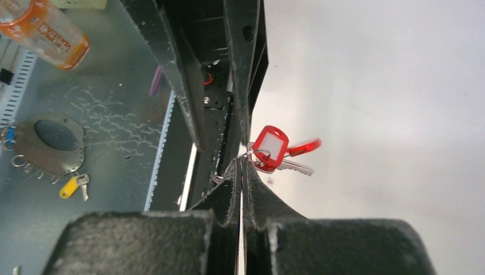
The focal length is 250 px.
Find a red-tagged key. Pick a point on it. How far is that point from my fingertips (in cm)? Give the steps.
Where the fingertips would meet: at (241, 165), depth ~ 14.9 cm
Red-tagged key: at (271, 140), depth ~ 17.7 cm
Ahead = object depth - fingertip depth = 17.7 - 14.9 = 2.8 cm
Right of the fingertips ~ 2.1 cm
Down from the fingertips ~ -1.5 cm
Distance = sqrt(ahead**2 + right**2 + down**2) = sqrt(2.8**2 + 2.1**2 + (-1.5)**2) = 3.8 cm
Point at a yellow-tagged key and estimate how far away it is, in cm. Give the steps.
Position in the image: (66, 192)
Edges: (61, 197), (76, 180)
Size in the image = sqrt((76 - 61)**2 + (197 - 180)**2) = 23 px
Real size ~ 4.3 cm
Depth = focal length * real size / size in the image = 250 * 4.3 / 23 = 46.7 cm
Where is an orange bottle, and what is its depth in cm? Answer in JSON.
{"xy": [36, 24], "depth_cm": 43.4}
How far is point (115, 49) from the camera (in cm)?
55.9
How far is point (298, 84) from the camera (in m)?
0.53
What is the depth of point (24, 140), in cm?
51.6
